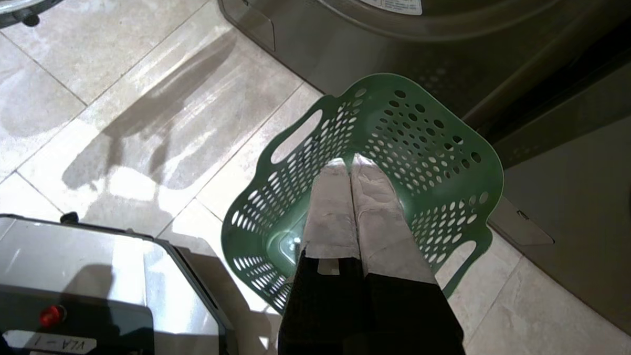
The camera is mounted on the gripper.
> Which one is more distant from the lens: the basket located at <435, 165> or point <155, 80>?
Point <155, 80>.
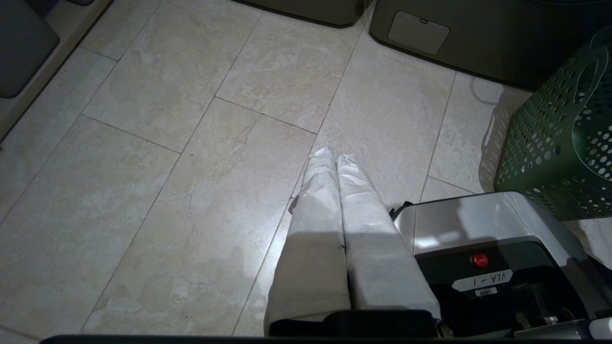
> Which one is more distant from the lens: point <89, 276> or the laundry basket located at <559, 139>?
Point <89, 276>.
